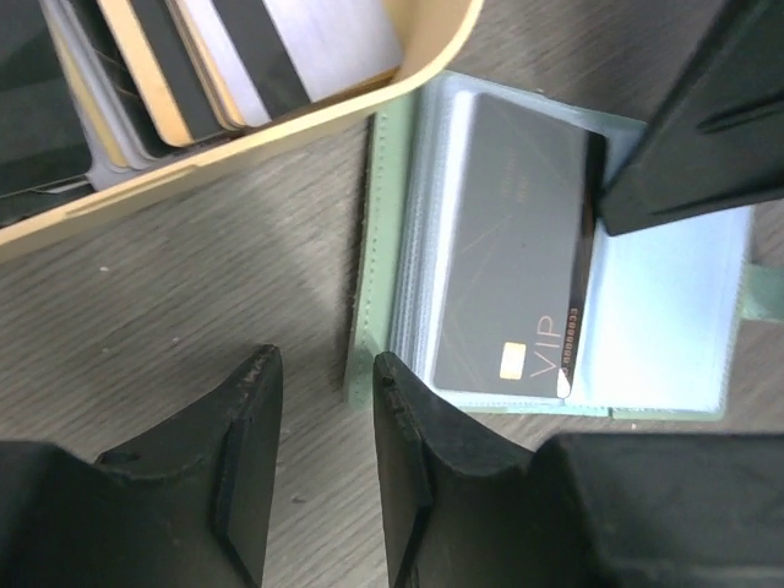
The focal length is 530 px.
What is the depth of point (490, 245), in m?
0.16
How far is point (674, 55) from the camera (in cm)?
18.8
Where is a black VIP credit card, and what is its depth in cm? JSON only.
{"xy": [534, 165], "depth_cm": 16.3}
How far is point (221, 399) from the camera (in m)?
0.10
